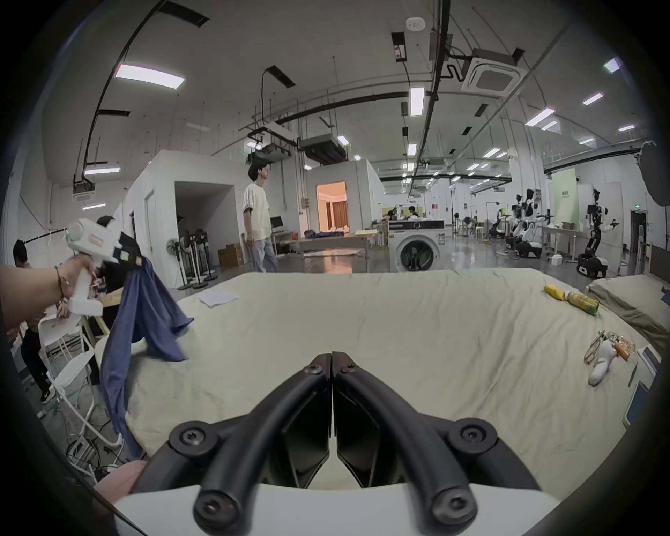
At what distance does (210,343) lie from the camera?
488 mm

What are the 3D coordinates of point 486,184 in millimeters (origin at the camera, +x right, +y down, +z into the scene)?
(6669, -3701, 6560)

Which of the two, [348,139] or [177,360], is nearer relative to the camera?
[177,360]

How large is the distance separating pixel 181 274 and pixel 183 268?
0.175 m

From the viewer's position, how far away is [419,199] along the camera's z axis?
24.574 feet

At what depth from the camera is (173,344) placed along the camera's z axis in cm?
42.3

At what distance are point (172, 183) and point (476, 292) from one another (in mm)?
5279

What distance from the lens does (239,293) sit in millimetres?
917

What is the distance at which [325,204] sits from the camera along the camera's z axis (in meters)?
7.567

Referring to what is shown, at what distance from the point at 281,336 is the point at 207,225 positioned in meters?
6.599

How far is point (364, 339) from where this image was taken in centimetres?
49.6

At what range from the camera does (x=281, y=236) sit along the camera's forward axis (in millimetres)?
6631

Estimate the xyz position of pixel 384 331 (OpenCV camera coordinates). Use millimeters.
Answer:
(133, 173, 518)

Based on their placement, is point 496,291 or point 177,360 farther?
point 496,291

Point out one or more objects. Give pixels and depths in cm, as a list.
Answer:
- bed (417, 325): 52.0 cm

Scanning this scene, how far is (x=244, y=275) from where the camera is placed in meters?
1.317

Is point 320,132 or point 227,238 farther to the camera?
point 320,132

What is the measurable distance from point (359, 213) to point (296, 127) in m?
3.887
